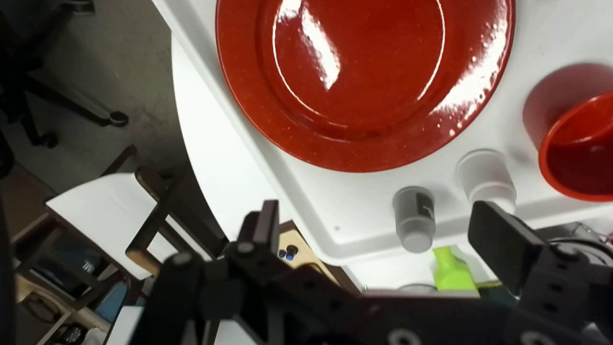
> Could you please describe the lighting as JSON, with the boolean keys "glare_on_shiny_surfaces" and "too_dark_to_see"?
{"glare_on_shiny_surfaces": true, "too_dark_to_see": false}
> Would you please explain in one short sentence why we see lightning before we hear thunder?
Light travels much faster than sound, so the flash reaches us first.
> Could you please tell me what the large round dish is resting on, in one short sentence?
The dish is resting on a white tray-like surface with a raised rim.
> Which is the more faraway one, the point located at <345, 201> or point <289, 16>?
The point located at <345, 201>.
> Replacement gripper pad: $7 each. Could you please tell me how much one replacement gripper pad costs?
$7
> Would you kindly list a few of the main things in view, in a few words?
Plate, cup, two small cylinders, bright green object
